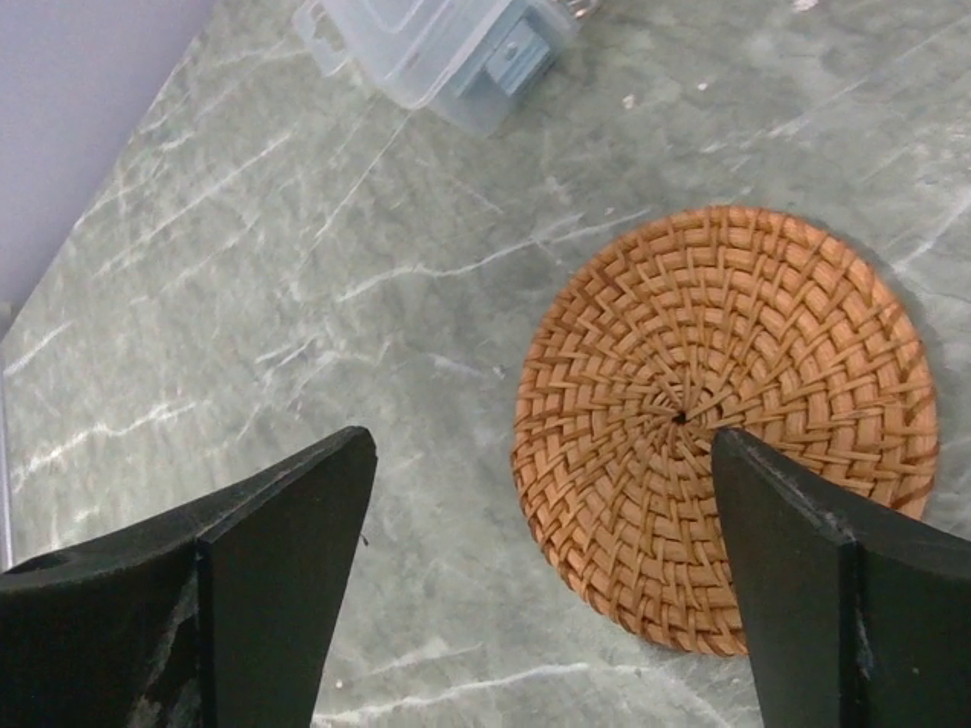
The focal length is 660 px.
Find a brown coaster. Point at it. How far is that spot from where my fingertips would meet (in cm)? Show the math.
Where the fingertips would meet: at (542, 442), depth ≈ 14.9 cm
Brown coaster: at (729, 322), depth ≈ 16.0 cm
Ahead = object depth − fingertip depth = 16.0 − 14.9 = 1.1 cm
Right of the fingertips ≈ 4.5 cm
Down from the fingertips ≈ -2.7 cm
Straight-line distance = √(ahead² + right² + down²) = √(1.1² + 4.5² + (-2.7)²) = 5.4 cm
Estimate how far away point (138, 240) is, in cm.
36.5
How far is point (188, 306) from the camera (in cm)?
32.0
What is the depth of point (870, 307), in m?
0.143
